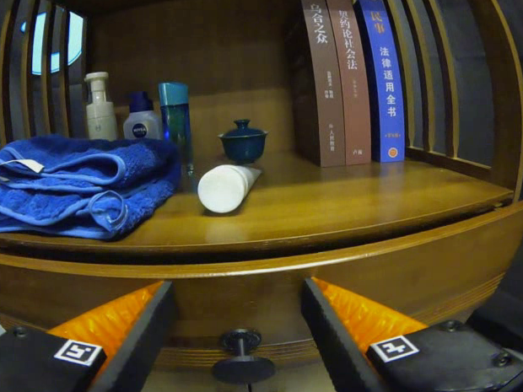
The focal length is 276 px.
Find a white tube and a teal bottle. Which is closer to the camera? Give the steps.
White tube: at (225, 186), depth ≈ 20.2 cm
Teal bottle: at (175, 118), depth ≈ 35.0 cm
Depths: 20.2 < 35.0
Answer: white tube
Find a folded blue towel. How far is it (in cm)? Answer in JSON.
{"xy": [73, 186], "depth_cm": 17.8}
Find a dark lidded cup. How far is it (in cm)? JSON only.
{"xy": [243, 141], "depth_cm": 37.6}
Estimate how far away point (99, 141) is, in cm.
28.9
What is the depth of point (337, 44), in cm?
29.8
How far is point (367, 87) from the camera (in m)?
0.31
